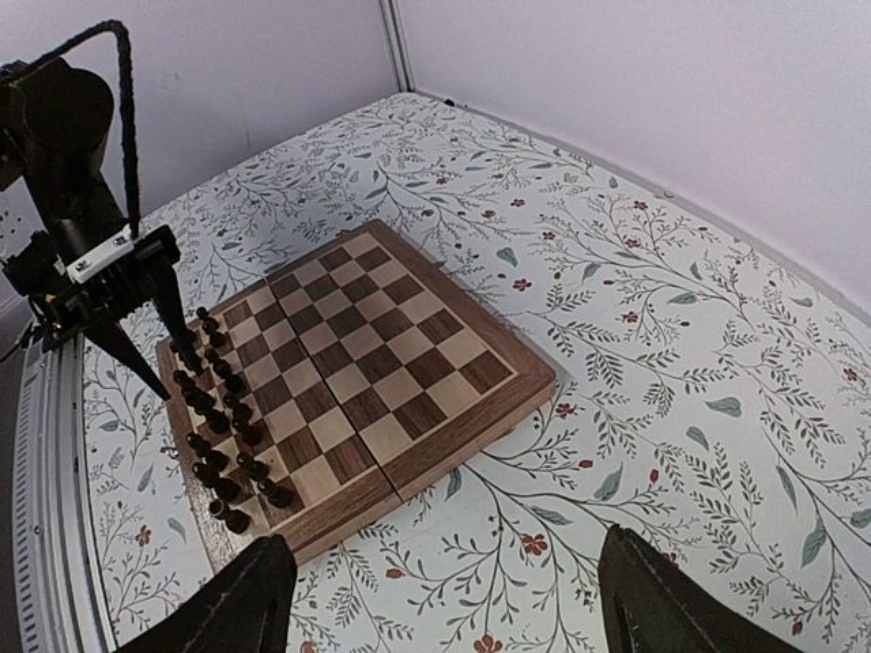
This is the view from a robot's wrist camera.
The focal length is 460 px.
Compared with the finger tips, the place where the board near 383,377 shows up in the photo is higher.
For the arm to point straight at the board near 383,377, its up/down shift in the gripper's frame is 10.2 cm down.
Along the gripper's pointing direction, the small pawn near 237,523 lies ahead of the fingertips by 13.1 cm.
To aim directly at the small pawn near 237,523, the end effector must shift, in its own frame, down.
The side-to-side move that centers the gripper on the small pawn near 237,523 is 13.8 cm to the left.
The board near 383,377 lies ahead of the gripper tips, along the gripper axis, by 24.2 cm.
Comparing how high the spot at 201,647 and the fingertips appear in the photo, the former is lower.
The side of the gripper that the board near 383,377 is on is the left.
